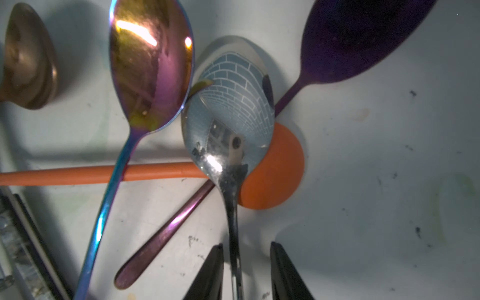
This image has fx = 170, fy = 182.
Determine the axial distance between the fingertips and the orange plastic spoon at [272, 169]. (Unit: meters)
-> 0.011m
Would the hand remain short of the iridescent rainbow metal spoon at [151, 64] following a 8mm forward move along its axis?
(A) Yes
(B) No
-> (A) Yes
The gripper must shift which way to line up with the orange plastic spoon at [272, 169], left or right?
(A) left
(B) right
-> (B) right
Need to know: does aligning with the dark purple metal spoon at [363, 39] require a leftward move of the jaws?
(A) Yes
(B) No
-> (B) No
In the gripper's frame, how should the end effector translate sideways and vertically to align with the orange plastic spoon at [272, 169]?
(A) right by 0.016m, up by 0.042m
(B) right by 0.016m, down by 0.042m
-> (A) right by 0.016m, up by 0.042m
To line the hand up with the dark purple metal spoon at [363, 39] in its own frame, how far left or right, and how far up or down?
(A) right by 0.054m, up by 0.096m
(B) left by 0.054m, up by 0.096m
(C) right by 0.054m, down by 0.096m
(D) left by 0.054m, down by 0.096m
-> (A) right by 0.054m, up by 0.096m
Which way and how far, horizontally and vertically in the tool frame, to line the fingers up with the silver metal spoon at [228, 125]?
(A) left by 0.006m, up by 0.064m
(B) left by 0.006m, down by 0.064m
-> (A) left by 0.006m, up by 0.064m
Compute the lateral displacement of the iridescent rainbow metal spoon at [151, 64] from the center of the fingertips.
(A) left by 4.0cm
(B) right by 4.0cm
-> (A) left by 4.0cm
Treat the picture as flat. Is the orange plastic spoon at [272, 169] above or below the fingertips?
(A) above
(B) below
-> (A) above
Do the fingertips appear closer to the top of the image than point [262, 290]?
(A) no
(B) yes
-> (B) yes
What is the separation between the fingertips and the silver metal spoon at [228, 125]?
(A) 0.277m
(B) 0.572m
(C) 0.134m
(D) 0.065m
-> (D) 0.065m
